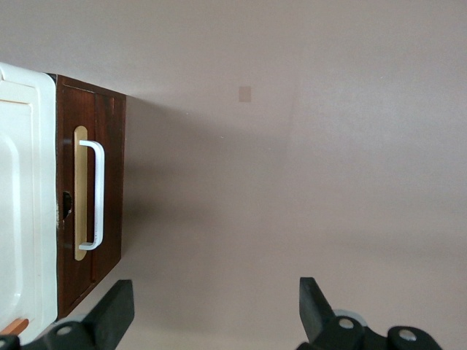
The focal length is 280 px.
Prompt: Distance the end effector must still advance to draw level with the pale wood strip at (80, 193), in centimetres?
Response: 26.1

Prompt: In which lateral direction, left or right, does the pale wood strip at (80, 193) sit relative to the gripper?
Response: left

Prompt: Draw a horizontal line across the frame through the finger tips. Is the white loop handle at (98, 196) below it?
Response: no

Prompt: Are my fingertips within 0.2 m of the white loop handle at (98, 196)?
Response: no

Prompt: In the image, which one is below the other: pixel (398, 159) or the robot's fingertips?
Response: the robot's fingertips

